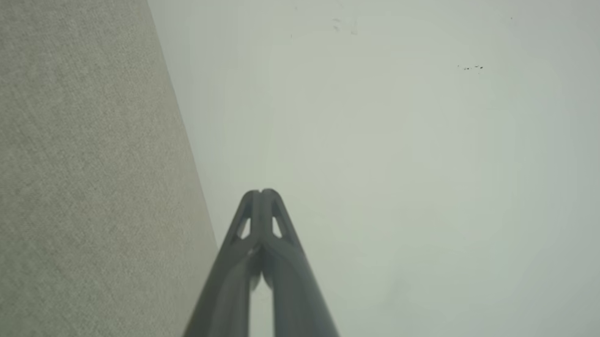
Tell me how far into the scene pixel <134, 187> sits, measured from the camera. Answer in a sentence.
The camera depth at pixel <134, 187> is 251 mm.

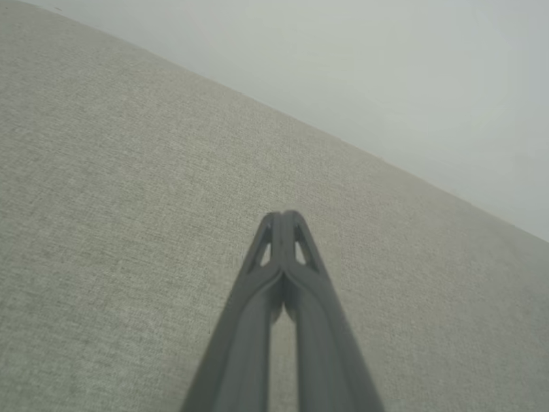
Tell me how far into the scene pixel <214, 196> sits, measured from the camera. Answer in a sentence.
The camera depth at pixel <214, 196> is 269 mm.

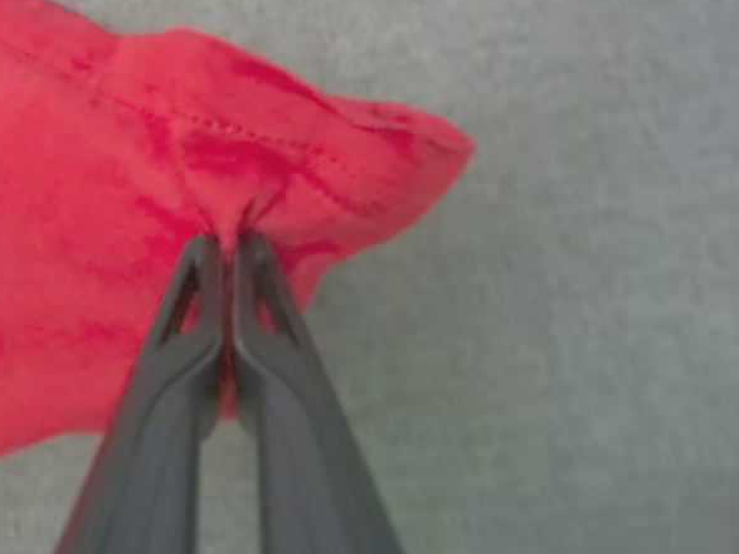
Tell me how far into the scene pixel <465, 219> sits, measured from the camera. Answer in a sentence.
The camera depth at pixel <465, 219> is 142 mm.

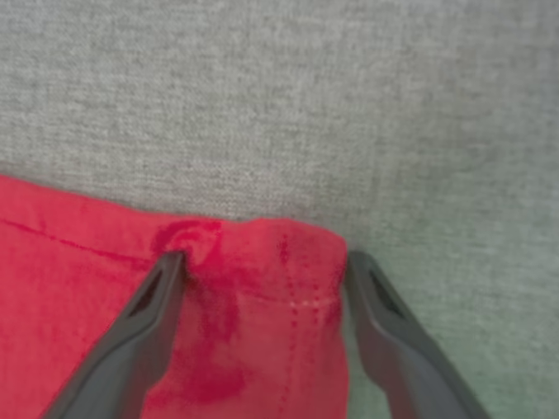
Tell me how far into the scene pixel <480, 316> sits, measured from the camera. Answer in a sentence.
The camera depth at pixel <480, 316> is 92 mm.

